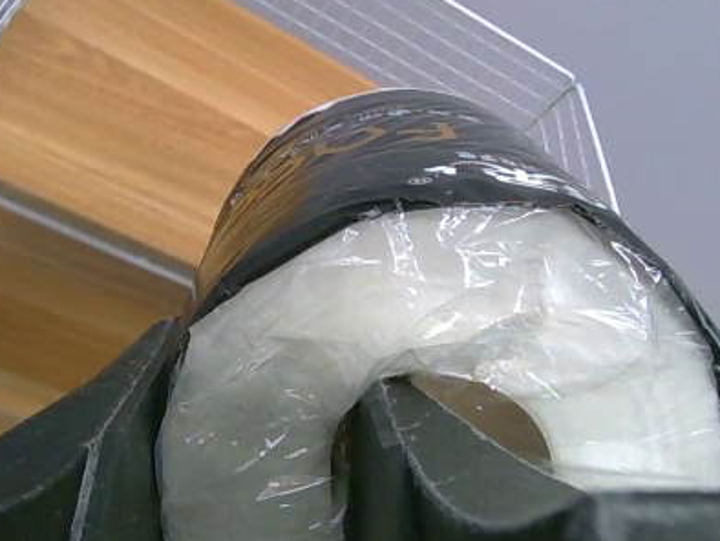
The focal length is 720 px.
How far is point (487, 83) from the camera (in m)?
0.439
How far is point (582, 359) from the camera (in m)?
0.105
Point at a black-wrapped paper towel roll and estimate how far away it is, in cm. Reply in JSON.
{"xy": [401, 234], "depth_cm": 10.1}
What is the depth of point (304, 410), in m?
0.104
